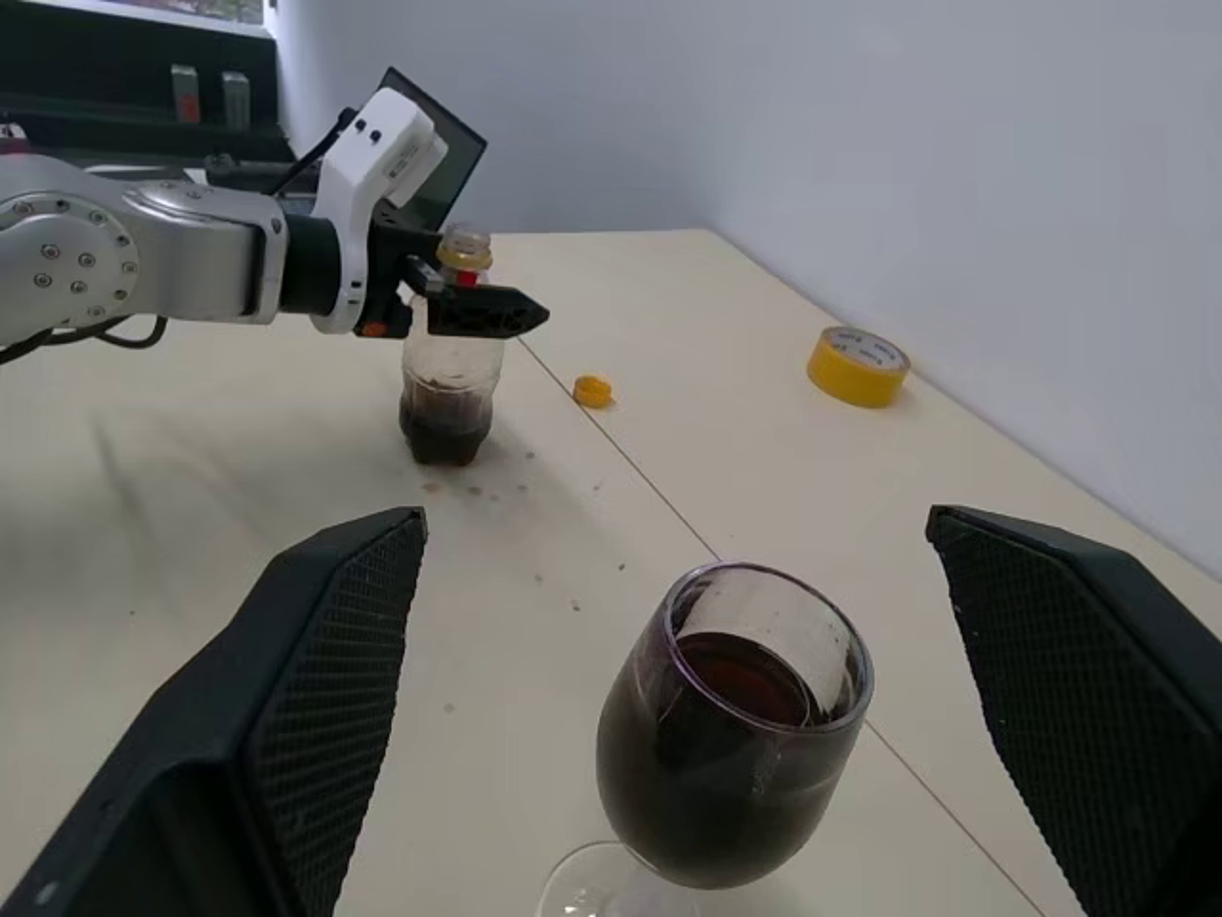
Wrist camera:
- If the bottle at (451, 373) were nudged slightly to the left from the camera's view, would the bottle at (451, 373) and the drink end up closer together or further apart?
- further apart
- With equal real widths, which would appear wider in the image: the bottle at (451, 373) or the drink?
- the drink
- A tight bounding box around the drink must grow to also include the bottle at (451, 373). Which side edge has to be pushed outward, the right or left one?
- left
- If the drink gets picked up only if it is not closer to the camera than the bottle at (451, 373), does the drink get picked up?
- no
